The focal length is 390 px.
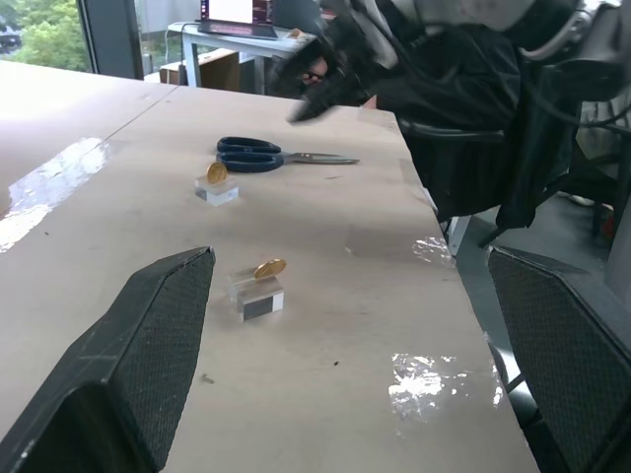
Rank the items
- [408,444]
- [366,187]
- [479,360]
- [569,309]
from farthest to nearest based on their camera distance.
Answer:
[366,187] → [479,360] → [408,444] → [569,309]

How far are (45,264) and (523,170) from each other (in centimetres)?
89.5

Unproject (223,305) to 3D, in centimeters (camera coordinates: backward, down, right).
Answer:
(-24.6, 4.4, -5.9)

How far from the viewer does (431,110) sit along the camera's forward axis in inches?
31.73

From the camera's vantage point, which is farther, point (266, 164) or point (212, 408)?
point (266, 164)

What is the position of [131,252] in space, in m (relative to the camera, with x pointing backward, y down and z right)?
(-0.281, 0.011, -0.135)

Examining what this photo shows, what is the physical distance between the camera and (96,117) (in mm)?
485

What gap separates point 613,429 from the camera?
61 millimetres

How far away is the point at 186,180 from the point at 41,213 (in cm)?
12.3

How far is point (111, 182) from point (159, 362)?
0.342 metres

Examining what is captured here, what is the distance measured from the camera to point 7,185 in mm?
332

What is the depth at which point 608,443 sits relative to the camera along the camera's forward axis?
62mm

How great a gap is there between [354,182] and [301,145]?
0.363 feet

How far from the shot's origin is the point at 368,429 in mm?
191

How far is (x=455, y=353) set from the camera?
23.7 cm

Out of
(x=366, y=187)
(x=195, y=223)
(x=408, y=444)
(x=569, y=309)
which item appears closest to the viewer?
(x=569, y=309)

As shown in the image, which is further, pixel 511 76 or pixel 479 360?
pixel 511 76

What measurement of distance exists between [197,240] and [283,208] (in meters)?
0.089

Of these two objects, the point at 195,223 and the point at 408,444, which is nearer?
the point at 408,444

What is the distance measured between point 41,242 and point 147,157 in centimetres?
16.3

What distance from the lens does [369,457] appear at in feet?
0.587

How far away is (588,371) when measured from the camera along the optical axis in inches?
2.54

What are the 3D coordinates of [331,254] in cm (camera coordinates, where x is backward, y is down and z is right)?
(-30.5, 1.4, 1.1)
